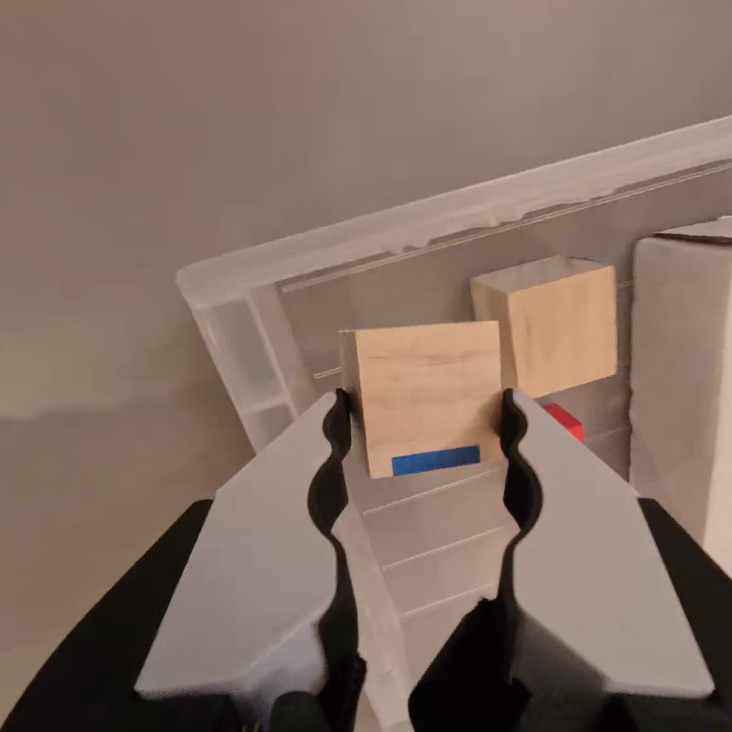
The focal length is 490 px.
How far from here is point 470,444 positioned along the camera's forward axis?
0.131 metres

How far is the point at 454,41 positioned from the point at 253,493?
0.162m

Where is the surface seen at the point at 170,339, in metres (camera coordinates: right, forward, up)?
(-0.068, 0.193, 0.005)

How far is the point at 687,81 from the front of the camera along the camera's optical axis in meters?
0.187

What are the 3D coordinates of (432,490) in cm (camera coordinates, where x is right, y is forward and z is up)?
(3.3, 22.1, -6.1)

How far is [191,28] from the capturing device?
0.561 ft

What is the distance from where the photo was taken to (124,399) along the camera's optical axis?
19.7 centimetres

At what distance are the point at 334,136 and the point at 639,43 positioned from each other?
0.113 m

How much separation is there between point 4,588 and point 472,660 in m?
0.220

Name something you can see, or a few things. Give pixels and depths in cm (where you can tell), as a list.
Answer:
- red cube (564, 421)
- wooden cube (429, 395): 12.7 cm
- clear plastic bin (476, 218)

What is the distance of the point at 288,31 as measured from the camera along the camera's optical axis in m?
0.173

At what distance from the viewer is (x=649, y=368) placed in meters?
0.198

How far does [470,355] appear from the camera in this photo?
0.127 metres

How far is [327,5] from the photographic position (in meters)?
0.172
